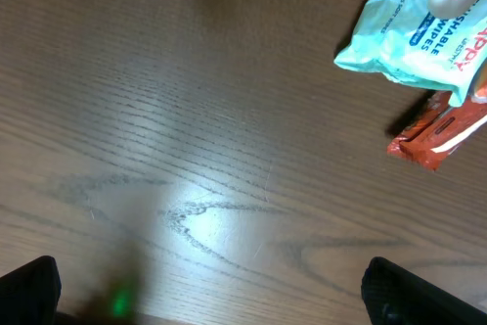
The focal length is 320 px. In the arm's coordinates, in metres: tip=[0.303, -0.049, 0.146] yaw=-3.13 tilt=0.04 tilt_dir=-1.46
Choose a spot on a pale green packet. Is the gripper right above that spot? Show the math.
Pale green packet: at (427, 50)
Spot straight below the gripper: (209, 121)
Gap right in the picture ≈ 0.127 m
Gap up in the picture ≈ 0.056 m
Picture right, in the arm's axes = (cos(yaw), sin(yaw)) = (cos(-3.13), sin(-3.13)) = (-1.000, -0.012)
Picture up, in the arm's axes = (-sin(yaw), cos(yaw)) = (0.012, -1.000)
Move = gap right · picture right + gap up · picture up = 0.127 · (-1.000, -0.012) + 0.056 · (0.012, -1.000) = (-0.126, -0.058) m
Target = tip + move = (0.303, -0.049) + (-0.126, -0.058) = (0.177, -0.107) m
Length of the move = √((-0.126)² + (-0.058)²) = 0.139 m
Lined up (within 0.02 m)? 0.139 ≥ 0.02, so no
